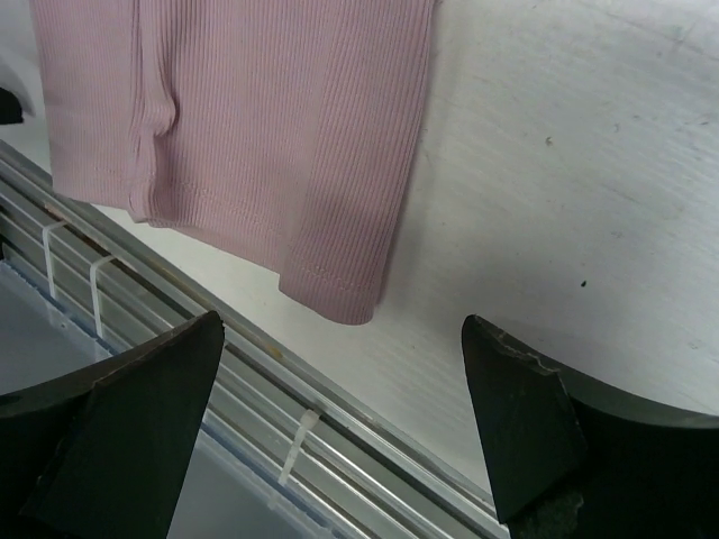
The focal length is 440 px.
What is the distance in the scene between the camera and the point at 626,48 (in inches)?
4.11

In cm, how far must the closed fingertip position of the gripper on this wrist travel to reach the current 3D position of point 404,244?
3.6

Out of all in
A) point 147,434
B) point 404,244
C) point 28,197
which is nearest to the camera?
point 147,434

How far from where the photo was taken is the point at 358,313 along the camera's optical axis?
0.169 meters

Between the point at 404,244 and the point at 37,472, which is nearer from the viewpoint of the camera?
the point at 37,472

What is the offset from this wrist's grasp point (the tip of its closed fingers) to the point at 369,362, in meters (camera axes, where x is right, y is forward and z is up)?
(0.010, 0.039, -0.020)

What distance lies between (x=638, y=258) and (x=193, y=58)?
0.170m

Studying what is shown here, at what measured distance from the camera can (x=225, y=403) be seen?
0.871 ft

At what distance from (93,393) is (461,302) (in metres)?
0.114

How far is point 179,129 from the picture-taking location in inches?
7.44

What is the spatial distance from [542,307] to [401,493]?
13.1 cm

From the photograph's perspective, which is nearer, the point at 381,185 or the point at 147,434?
the point at 147,434

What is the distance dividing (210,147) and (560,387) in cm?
16.1

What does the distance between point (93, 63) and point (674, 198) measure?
0.232m

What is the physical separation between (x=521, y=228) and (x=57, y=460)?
0.411 ft

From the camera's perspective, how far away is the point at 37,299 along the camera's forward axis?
1.086 ft

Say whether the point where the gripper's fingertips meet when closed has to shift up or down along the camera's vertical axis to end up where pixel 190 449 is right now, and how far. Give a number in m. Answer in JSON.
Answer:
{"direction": "down", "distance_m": 0.032}

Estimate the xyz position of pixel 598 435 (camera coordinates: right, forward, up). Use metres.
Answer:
(0.036, 0.066, -0.024)

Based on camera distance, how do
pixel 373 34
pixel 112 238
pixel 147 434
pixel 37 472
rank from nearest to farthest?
1. pixel 37 472
2. pixel 147 434
3. pixel 373 34
4. pixel 112 238

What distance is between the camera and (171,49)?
0.173 metres

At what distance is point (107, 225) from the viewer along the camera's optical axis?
10.12 inches

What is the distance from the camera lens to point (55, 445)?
0.069 metres

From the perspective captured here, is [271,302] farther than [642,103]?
Yes

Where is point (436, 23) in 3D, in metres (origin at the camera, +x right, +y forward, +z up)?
(0.022, 0.123, 0.071)

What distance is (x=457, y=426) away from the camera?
0.178 metres

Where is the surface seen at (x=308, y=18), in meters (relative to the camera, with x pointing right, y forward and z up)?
(-0.017, 0.141, 0.083)

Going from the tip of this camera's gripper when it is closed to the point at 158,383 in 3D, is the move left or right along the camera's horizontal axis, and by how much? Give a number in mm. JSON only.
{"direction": "left", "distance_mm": 41}
